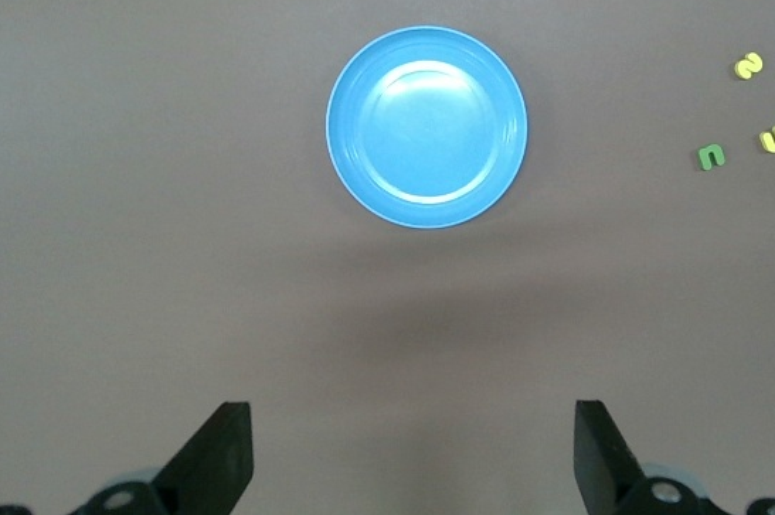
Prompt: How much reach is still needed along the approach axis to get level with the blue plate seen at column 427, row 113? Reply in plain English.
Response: Roughly 40 centimetres.

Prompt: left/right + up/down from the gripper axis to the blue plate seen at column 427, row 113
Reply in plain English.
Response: Move the gripper 1 centimetre to the left and 12 centimetres up.

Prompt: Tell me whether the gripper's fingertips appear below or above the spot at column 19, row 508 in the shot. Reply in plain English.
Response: In the shot, the gripper's fingertips are above the spot at column 19, row 508.

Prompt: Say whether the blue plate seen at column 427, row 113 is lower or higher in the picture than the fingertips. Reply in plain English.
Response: The blue plate seen at column 427, row 113 is higher in the picture.

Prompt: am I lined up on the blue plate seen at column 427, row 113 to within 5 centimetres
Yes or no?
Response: No.

